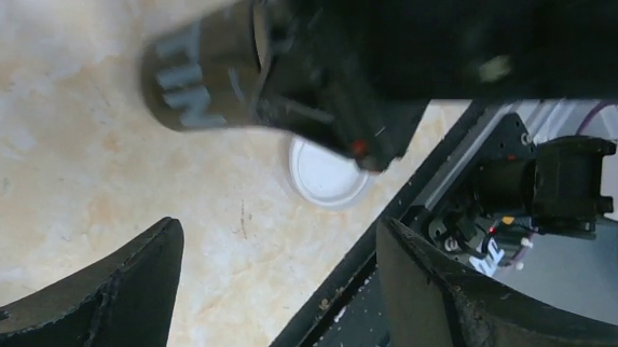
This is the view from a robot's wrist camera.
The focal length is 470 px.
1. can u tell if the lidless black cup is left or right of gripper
Left
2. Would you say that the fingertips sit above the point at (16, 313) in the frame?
Yes
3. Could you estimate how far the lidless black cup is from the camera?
26.3 centimetres
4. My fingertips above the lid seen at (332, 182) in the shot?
No
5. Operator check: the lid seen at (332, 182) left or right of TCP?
Right
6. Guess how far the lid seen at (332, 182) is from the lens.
42.6 centimetres
